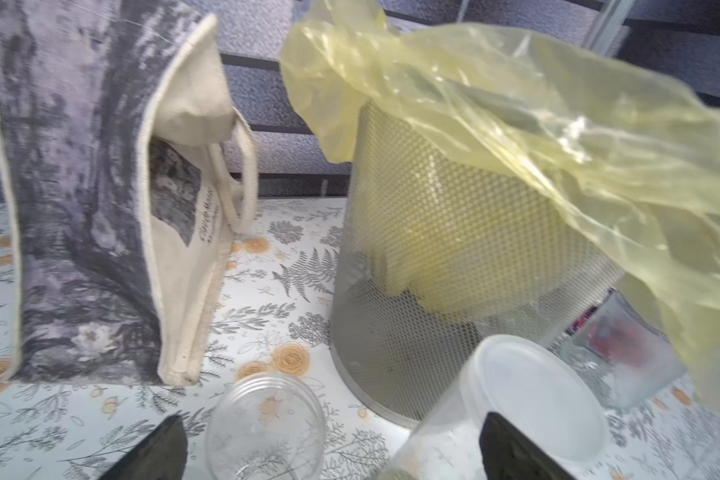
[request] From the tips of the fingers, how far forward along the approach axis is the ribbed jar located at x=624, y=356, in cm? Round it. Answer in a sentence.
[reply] The gripper's remaining advance to be level with the ribbed jar located at x=624, y=356 is 16 cm.
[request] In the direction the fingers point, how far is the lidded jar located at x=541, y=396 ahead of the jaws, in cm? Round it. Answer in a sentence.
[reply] The forward distance from the fingertips along the approach axis to the lidded jar located at x=541, y=396 is 3 cm.
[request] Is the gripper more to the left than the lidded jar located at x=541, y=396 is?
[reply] Yes
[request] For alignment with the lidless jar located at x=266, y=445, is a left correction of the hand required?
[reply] Yes
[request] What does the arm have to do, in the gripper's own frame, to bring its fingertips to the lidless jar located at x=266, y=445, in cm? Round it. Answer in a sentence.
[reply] The hand-frame displacement from the fingertips to the lidless jar located at x=266, y=445 is 5 cm left, 16 cm down and 10 cm forward.
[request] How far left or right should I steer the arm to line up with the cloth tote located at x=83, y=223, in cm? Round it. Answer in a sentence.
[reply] Lining my fingers up with the cloth tote located at x=83, y=223 takes a sideways move of 19 cm left.
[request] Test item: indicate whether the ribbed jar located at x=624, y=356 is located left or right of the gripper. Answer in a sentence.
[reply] To line up with the ribbed jar located at x=624, y=356, the gripper must shift right.
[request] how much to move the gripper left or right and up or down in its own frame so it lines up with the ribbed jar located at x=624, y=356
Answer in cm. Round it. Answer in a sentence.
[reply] The alignment correction needed for the ribbed jar located at x=624, y=356 in the tool frame is 29 cm right and 13 cm down.
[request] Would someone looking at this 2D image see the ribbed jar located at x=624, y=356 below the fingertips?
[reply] No.
